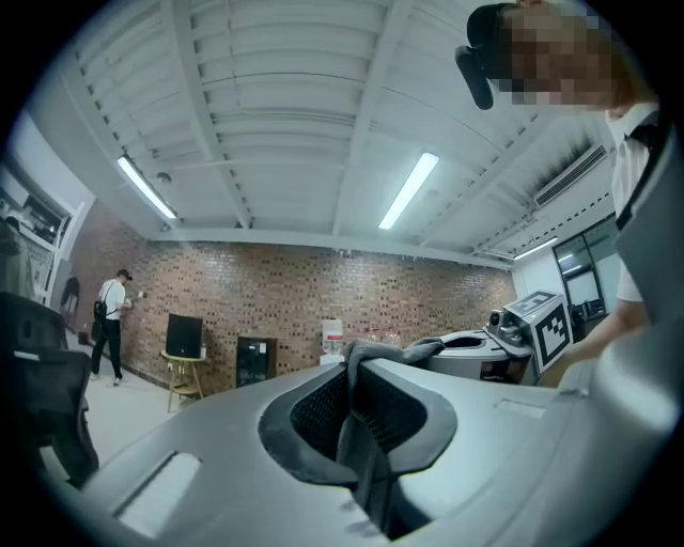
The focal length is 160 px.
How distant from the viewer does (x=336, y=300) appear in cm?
230.0

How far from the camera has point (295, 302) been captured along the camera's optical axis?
217.4cm

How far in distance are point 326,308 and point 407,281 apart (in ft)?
4.70

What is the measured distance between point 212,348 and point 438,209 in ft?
12.84

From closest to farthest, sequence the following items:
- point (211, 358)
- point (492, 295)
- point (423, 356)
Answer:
point (423, 356) < point (211, 358) < point (492, 295)

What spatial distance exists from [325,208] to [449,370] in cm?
244.4

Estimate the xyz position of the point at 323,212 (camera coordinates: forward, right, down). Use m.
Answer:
(2.363, -0.353, -0.975)

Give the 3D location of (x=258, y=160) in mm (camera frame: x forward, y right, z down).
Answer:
(1381, -940, -1227)

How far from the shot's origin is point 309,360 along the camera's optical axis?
1.97 m

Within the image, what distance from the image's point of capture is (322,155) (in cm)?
147.6

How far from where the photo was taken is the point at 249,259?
2.22 meters

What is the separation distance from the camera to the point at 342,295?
7.696ft

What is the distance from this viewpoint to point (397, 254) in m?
2.79

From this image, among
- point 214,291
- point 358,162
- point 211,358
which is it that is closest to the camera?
point 358,162

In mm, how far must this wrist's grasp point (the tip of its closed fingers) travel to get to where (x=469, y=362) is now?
134

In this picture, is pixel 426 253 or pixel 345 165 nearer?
pixel 345 165

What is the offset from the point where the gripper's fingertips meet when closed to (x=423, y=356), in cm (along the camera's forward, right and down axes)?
(5.3, 8.0, 3.9)

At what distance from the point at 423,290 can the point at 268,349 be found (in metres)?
2.52

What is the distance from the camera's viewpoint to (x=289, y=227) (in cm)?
256.8

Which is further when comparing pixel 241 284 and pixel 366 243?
pixel 366 243

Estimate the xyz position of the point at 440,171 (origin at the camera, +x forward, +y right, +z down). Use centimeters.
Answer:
(158.9, 114.1, -126.1)

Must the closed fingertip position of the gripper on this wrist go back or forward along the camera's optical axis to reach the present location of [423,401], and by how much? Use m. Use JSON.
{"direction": "back", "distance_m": 0.055}

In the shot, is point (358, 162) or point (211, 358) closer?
point (358, 162)

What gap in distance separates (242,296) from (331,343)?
140.7 centimetres

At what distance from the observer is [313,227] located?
2.64m

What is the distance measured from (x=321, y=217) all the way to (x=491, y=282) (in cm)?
415.2

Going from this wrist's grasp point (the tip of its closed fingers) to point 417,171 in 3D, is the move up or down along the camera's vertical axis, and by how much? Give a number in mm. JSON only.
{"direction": "up", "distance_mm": 991}
